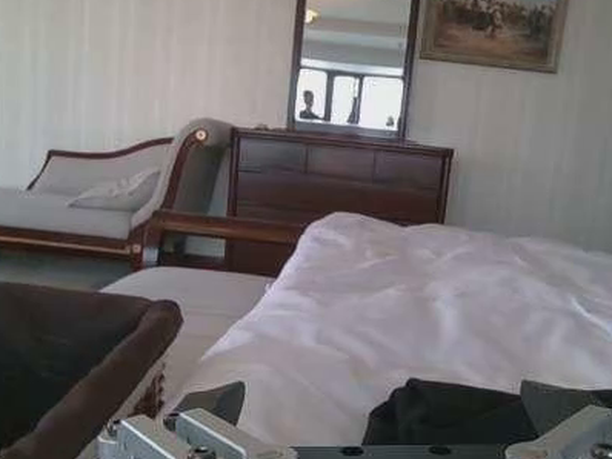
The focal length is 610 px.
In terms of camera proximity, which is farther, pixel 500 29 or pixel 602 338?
pixel 500 29

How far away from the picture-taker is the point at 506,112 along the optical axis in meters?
3.503

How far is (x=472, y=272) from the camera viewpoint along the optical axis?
1.039 metres

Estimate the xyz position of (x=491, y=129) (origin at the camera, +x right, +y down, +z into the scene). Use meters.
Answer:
(1.090, -0.587, 3.522)

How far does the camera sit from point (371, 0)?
3.458 meters

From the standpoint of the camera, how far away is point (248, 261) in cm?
324.0

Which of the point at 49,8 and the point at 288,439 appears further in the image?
the point at 49,8

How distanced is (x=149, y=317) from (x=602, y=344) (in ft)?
1.667

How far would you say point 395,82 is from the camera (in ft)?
11.511

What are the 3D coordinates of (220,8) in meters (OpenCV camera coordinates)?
(-0.478, -1.257, 3.548)

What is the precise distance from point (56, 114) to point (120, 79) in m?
0.432

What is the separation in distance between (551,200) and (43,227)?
2767 millimetres

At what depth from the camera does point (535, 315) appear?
77.6cm

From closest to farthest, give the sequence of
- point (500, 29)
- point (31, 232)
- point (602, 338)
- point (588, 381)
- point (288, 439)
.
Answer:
point (288, 439) < point (588, 381) < point (602, 338) < point (31, 232) < point (500, 29)

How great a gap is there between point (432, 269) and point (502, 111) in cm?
272.1

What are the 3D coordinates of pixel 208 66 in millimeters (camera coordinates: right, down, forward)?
(-555, -936, 3589)

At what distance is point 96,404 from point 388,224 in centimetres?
127.4

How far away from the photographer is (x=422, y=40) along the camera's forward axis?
349.0 centimetres

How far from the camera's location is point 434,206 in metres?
3.144

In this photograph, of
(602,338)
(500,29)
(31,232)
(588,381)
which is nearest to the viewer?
(588,381)

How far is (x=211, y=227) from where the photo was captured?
176.8 centimetres

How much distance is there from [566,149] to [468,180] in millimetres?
602
